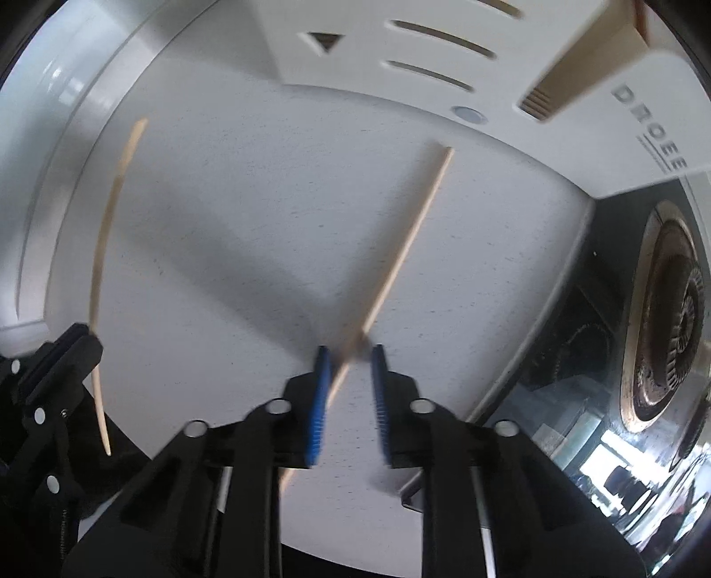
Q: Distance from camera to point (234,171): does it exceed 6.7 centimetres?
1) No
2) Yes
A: 2
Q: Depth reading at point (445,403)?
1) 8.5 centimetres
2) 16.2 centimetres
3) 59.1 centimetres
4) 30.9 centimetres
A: 2
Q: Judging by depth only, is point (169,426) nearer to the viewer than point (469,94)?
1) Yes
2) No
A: 2
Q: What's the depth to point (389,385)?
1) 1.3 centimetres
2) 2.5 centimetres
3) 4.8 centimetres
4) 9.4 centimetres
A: 4
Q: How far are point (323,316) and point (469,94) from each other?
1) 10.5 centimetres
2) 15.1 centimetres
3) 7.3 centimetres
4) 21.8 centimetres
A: 2
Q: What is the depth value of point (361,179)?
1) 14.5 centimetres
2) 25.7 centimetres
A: 1
